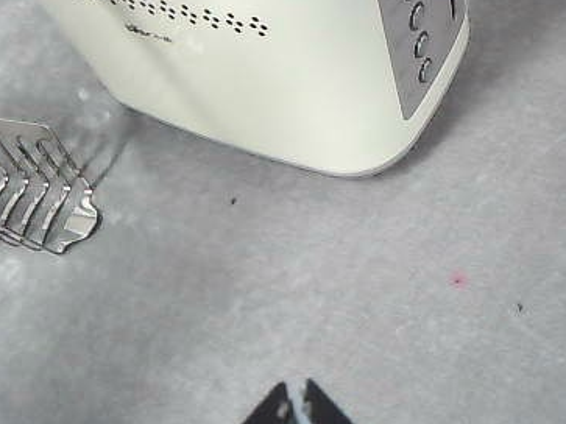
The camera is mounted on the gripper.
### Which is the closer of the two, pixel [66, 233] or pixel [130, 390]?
pixel [130, 390]

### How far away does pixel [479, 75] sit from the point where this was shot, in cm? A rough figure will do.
46 cm

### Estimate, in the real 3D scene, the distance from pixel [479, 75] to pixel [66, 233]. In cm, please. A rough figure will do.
30 cm

